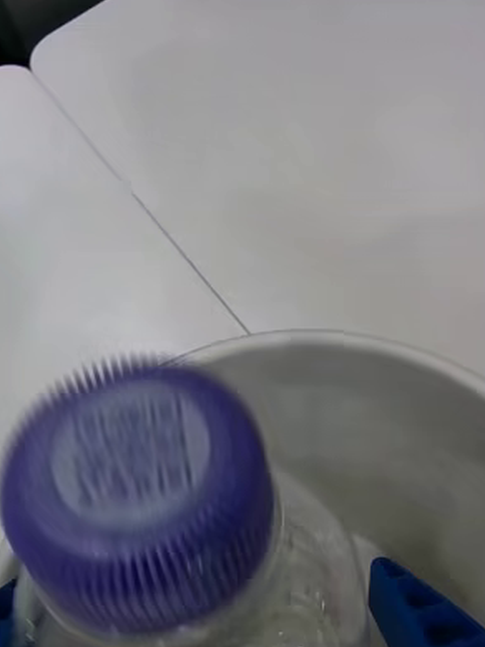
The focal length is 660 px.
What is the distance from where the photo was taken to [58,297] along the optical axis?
1.741 ft

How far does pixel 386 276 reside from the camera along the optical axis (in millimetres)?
517

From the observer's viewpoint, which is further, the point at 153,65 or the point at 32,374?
the point at 153,65

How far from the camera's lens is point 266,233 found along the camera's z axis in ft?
1.787

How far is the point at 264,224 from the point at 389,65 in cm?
19.8

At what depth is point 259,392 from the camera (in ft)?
0.843

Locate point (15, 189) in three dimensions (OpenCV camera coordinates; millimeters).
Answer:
(-202, -119, 587)

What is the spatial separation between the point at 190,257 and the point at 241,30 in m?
0.254

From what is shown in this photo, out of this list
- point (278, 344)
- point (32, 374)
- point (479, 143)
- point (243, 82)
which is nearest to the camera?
point (278, 344)

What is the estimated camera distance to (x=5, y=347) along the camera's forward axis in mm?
515

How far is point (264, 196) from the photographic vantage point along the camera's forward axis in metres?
0.561

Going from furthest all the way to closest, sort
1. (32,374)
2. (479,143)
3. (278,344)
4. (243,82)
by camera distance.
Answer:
1. (243,82)
2. (479,143)
3. (32,374)
4. (278,344)

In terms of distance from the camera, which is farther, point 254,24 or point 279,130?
point 254,24

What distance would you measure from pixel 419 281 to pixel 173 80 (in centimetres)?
30.0

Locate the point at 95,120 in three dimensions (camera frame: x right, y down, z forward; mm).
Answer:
(-135, -186, 616)

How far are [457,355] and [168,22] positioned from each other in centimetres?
43.2

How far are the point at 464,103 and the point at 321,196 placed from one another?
15.1 cm

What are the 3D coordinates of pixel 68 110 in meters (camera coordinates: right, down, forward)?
(-0.162, -0.198, 0.625)

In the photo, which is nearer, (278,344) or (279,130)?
(278,344)

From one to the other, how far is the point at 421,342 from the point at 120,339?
227mm

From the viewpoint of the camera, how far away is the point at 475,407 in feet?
0.726

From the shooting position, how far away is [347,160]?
1.875ft

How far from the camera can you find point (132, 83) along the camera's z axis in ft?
2.075
